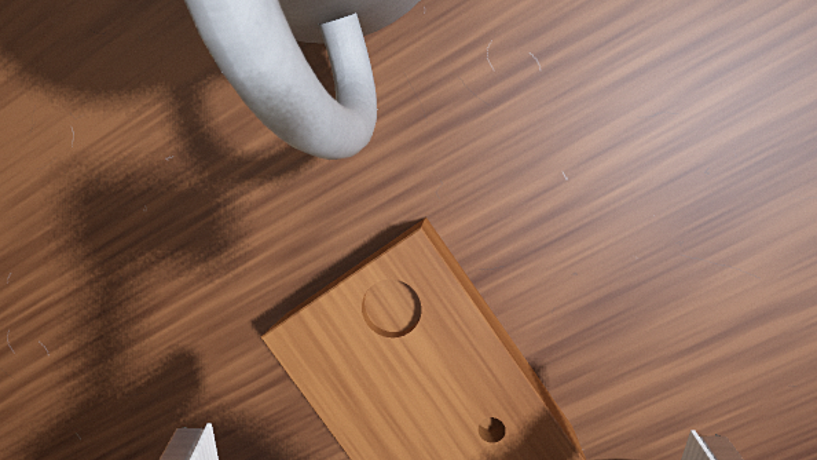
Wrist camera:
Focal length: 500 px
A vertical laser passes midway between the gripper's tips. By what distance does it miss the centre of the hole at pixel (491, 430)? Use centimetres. Around 1.8 centimeters
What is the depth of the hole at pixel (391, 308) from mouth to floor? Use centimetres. Around 0.5 centimeters
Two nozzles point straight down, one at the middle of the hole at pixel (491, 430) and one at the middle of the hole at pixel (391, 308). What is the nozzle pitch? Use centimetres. Around 4.5 centimeters
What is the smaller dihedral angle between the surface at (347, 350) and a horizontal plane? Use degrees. Around 0°
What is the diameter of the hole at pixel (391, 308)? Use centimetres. Around 1.7 centimeters
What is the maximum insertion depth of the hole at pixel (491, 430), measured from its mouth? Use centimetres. Around 0.7 centimeters
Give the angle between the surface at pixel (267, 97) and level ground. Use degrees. Around 51°
